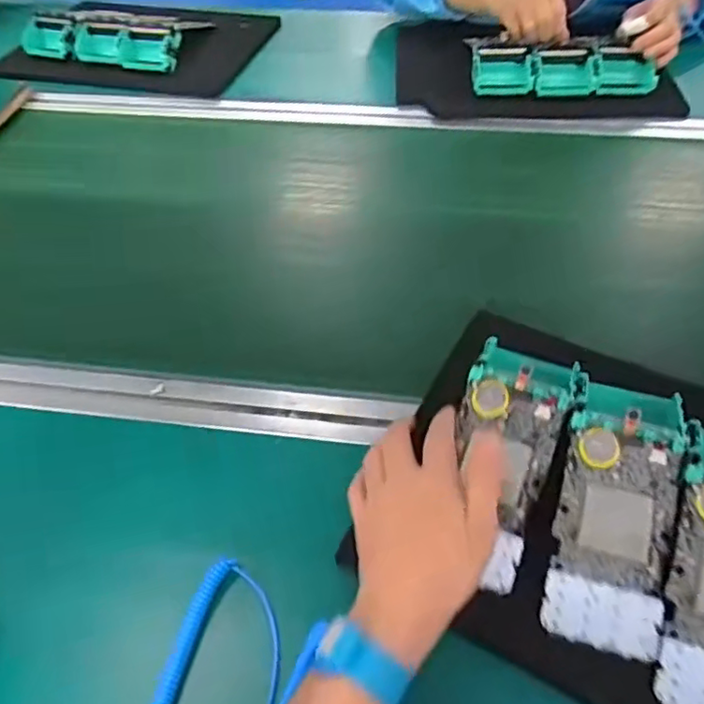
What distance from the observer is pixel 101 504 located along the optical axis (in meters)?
0.705

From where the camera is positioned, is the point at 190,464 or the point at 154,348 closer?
the point at 190,464

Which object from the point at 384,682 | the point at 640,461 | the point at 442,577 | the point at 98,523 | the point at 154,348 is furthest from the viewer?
the point at 154,348

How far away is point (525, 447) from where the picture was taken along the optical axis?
406 millimetres

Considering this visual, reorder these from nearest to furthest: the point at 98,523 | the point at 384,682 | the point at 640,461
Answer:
the point at 384,682, the point at 640,461, the point at 98,523

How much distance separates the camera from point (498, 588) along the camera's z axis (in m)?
0.381

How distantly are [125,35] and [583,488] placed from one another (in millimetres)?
815

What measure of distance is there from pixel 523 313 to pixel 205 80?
116.5 centimetres

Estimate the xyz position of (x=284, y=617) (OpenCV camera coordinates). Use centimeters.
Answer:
(-7.8, 30.4, 70.3)

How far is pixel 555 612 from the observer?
370mm

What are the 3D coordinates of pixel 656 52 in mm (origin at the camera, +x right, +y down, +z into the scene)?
(357, -350, 717)

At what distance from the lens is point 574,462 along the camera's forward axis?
39.8 centimetres

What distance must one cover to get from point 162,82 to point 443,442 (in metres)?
0.668

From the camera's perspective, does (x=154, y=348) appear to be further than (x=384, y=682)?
Yes

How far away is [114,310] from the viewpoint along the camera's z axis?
0.790 meters

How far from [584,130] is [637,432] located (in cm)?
49.7

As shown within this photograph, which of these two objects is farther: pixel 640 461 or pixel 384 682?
pixel 640 461

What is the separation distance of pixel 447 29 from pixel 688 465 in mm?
717

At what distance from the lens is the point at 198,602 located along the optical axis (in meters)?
0.387

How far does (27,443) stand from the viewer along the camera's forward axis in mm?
684

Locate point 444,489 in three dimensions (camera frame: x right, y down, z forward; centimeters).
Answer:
(5.5, 8.1, 36.2)

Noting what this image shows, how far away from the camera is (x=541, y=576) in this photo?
1.237ft

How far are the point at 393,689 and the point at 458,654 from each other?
8.3cm
